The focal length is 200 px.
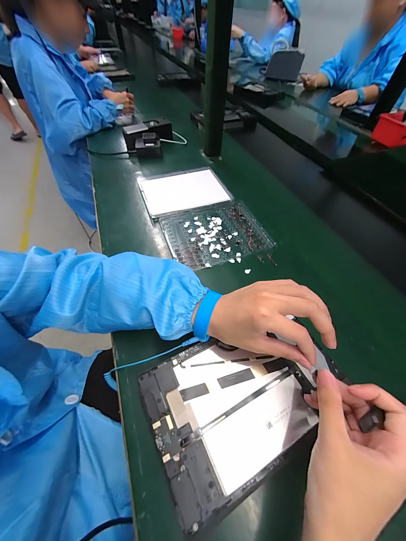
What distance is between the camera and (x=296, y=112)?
1.199 meters

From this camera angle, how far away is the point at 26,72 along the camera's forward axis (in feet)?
2.187

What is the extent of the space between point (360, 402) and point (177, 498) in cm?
20.1

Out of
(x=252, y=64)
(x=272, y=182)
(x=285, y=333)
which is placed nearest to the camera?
(x=285, y=333)

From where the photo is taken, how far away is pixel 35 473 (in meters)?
0.218

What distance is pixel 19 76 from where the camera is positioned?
69.5cm

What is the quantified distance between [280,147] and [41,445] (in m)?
1.058

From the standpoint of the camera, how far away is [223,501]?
0.196 m

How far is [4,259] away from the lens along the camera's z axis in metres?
0.248

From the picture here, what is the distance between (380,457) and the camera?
0.540ft

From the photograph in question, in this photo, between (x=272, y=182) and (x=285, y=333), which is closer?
(x=285, y=333)

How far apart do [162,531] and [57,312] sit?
10.28 inches

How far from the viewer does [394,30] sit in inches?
38.56

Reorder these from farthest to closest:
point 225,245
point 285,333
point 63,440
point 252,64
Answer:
1. point 252,64
2. point 225,245
3. point 63,440
4. point 285,333

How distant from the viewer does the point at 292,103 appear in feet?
3.954

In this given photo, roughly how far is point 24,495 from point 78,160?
1.035 metres

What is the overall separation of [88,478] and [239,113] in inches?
46.98

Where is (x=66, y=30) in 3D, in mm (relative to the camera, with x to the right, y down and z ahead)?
(-468, -823, 701)

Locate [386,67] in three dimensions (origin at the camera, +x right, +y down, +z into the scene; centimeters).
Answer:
(89.0, -98.8, 99.4)

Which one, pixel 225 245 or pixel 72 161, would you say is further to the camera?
pixel 72 161

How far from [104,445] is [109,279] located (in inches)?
11.04

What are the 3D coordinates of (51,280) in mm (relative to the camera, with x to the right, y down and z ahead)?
(-208, 14, 280)
